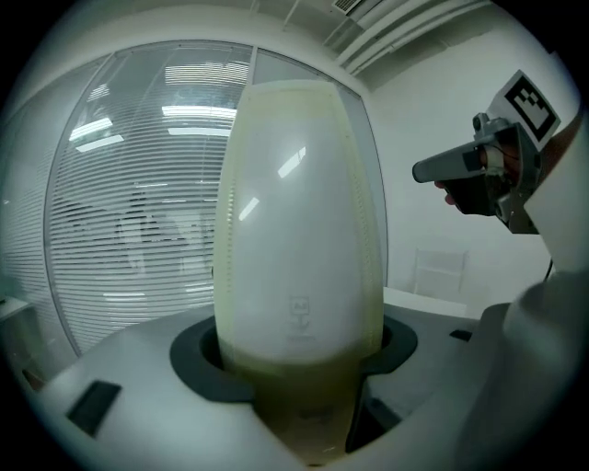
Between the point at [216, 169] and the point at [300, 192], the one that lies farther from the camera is the point at [216, 169].
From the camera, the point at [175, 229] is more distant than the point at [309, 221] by 13.3 inches.
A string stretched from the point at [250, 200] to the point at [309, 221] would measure 1.1 inches.
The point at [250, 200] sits 2.4 inches from the camera.
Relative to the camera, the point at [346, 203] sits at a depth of 2.5 inches.
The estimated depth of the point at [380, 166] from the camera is 41.1 inches.
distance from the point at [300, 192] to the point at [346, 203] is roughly 0.9 inches
